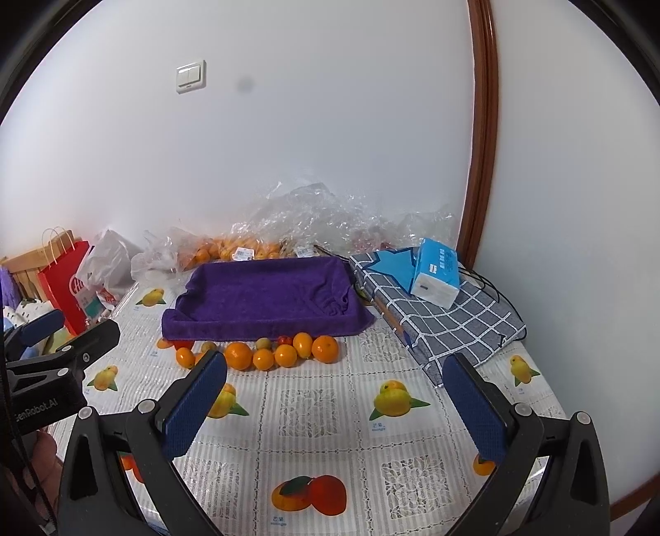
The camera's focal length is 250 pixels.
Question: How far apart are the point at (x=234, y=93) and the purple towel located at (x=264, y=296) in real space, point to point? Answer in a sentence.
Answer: From the point at (x=234, y=93) to the purple towel located at (x=264, y=296) it is 52.5 centimetres.

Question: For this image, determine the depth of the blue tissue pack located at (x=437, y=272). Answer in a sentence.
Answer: The distance from the camera to the blue tissue pack located at (x=437, y=272) is 44.9 centimetres.

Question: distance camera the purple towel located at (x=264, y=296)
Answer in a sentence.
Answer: The distance between the lens and the purple towel located at (x=264, y=296) is 50.4 centimetres.

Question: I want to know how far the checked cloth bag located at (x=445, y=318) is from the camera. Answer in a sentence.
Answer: Looking through the camera, the checked cloth bag located at (x=445, y=318) is about 44.1 centimetres away.

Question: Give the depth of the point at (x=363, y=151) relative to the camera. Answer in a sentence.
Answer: Along the camera's viewing axis, the point at (x=363, y=151) is 60.1 centimetres out.

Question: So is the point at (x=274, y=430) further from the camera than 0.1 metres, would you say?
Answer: yes

